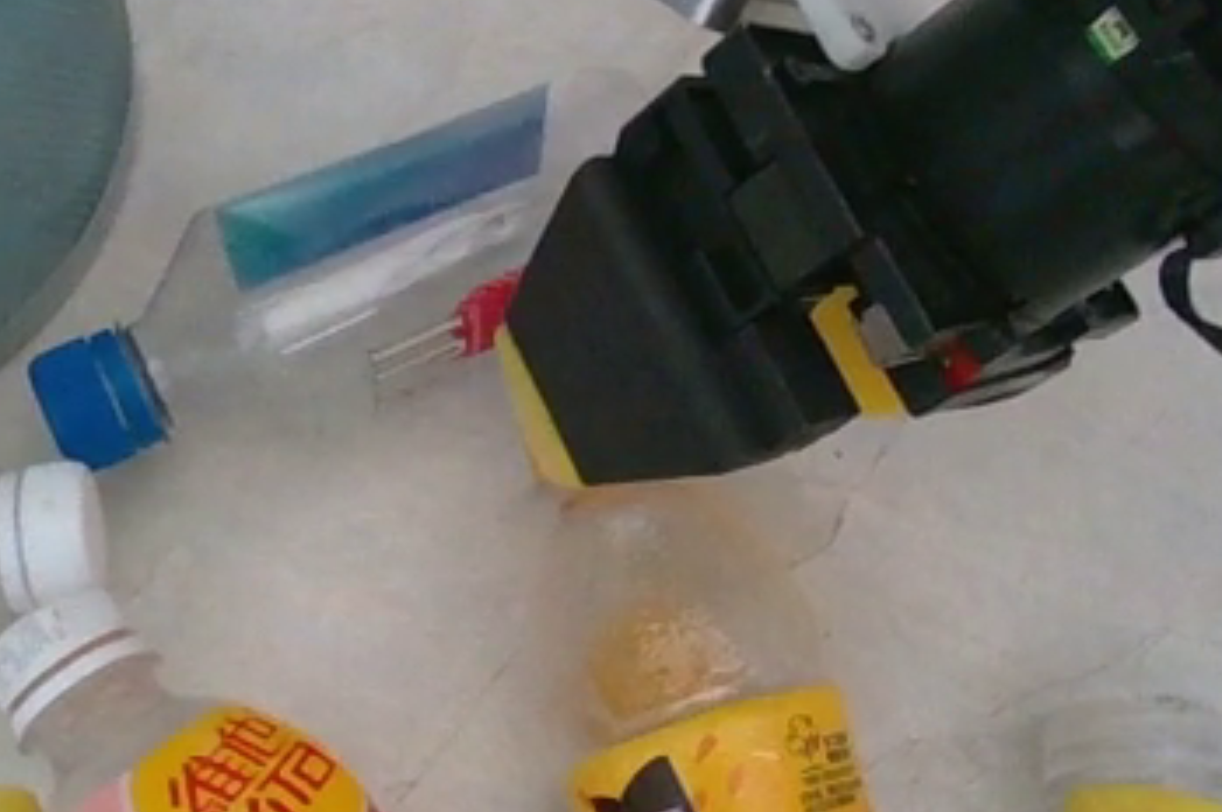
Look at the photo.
(1) Placing cropped thumbnails of the blue-capped bottle seen at (330, 292) and the cap seen at (96, 397) side by side in their original left-to-right order, which would be at the right end, the cap seen at (96, 397) or the blue-capped bottle seen at (330, 292)?
Solution: the blue-capped bottle
(2) For an arm entering from the left edge of the camera's view, which of the cap seen at (96, 397) or the blue-capped bottle seen at (330, 292) is first in line?
Solution: the cap
